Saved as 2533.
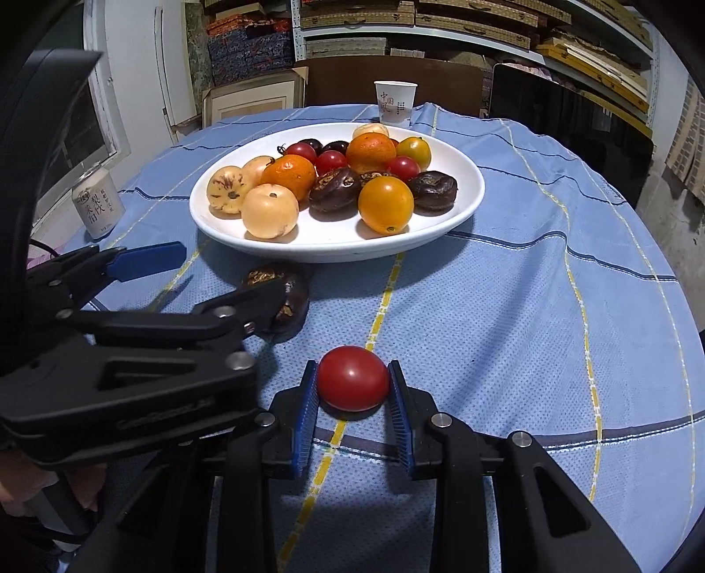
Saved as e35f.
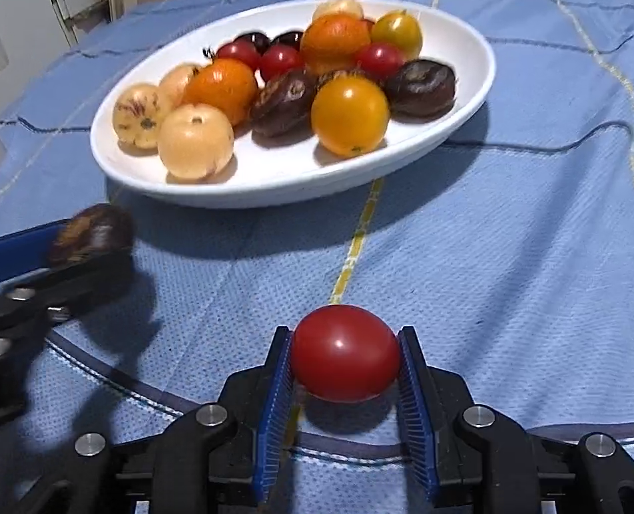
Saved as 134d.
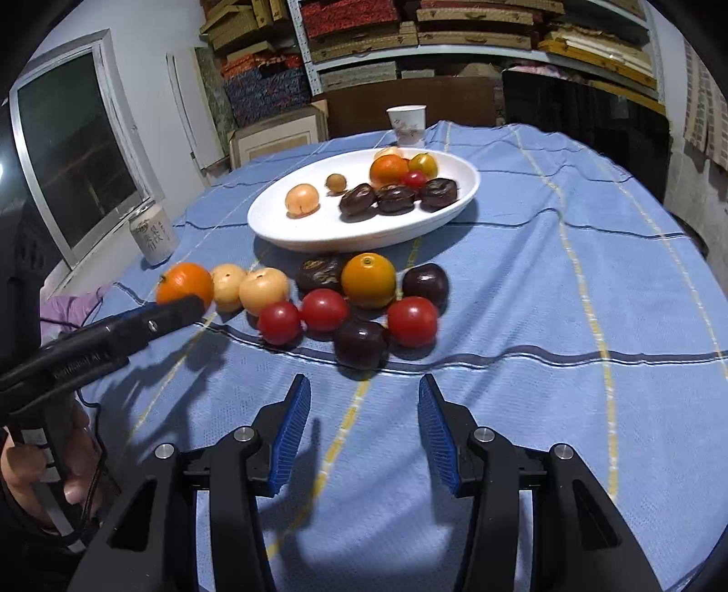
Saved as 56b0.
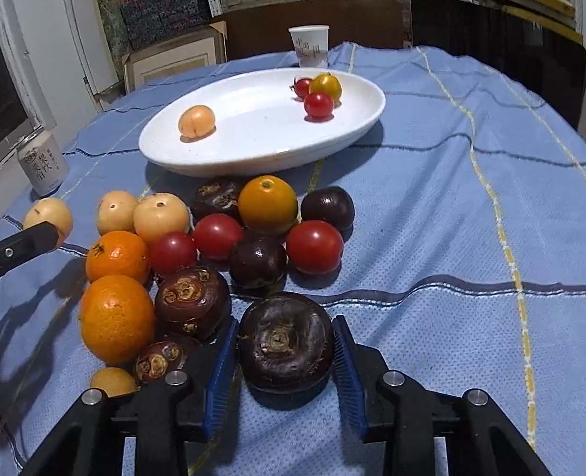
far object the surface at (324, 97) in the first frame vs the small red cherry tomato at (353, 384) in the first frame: The surface at (324, 97) in the first frame
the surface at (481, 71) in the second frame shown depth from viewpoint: 20cm
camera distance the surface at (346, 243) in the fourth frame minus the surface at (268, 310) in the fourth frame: 6cm
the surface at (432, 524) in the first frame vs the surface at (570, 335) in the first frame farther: The surface at (570, 335) in the first frame
